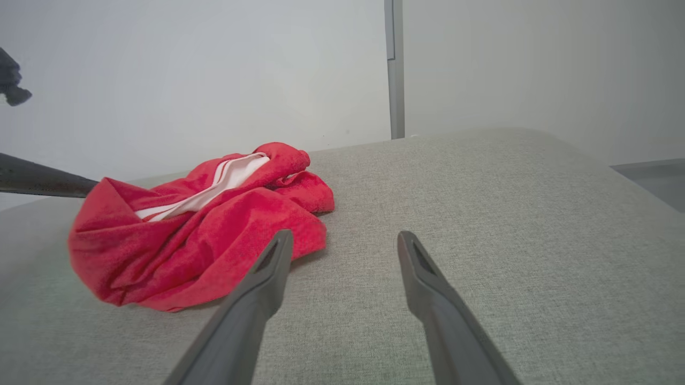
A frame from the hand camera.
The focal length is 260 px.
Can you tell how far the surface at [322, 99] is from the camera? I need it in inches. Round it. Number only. 23
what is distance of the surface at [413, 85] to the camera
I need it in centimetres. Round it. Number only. 59
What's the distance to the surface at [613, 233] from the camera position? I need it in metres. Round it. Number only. 0.21
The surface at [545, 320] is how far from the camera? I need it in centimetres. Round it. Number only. 16
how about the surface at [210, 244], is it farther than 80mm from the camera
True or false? True.
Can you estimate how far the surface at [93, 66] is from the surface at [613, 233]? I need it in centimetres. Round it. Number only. 86
